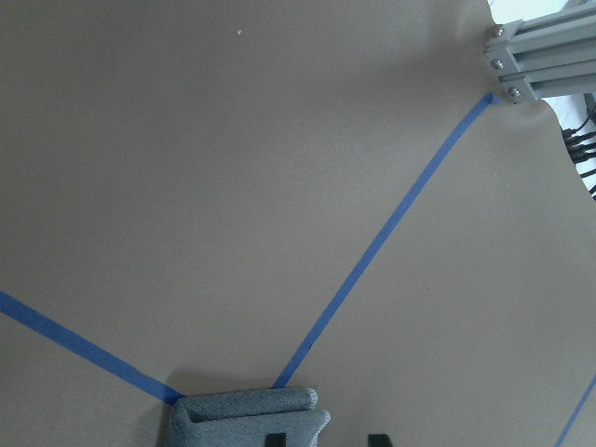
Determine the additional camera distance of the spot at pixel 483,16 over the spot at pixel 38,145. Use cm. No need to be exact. about 13 cm
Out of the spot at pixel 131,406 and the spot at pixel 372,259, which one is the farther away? the spot at pixel 372,259
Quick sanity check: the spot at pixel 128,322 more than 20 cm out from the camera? yes
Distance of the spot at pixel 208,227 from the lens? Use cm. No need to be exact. about 29 cm
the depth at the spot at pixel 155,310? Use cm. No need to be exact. about 29 cm
